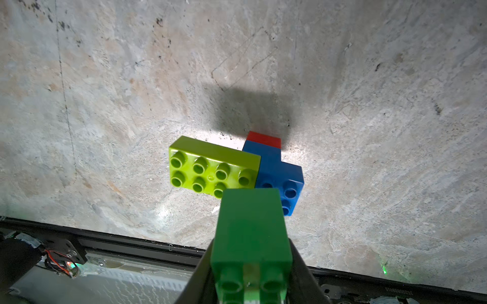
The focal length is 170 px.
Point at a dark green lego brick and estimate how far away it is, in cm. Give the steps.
Pixel: (251, 231)
Endpoints: (212, 246), (290, 246)
Apparent span = 290 - 212 = 78 px
Actual span: about 3.1 cm
Distance from the camera = focal length * actual span / apparent span = 170 * 3.1 / 78 = 6.8 cm
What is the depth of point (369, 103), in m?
0.14
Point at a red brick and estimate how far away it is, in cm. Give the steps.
Pixel: (263, 139)
Endpoints: (247, 135), (281, 144)
Apparent span = sqrt((281 - 247)^2 + (144 - 135)^2) = 35 px
Actual span: about 3.2 cm
Distance from the camera = focal length * actual span / apparent span = 170 * 3.2 / 35 = 15.5 cm
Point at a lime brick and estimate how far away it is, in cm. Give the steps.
Pixel: (213, 163)
Endpoints: (169, 159), (256, 181)
Apparent span = sqrt((256 - 169)^2 + (181 - 159)^2) = 90 px
Actual span: about 6.0 cm
Distance from the camera = focal length * actual span / apparent span = 170 * 6.0 / 90 = 11.3 cm
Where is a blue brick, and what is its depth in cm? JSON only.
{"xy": [277, 168], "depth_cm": 11.9}
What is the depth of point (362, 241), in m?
0.21
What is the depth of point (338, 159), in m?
0.17
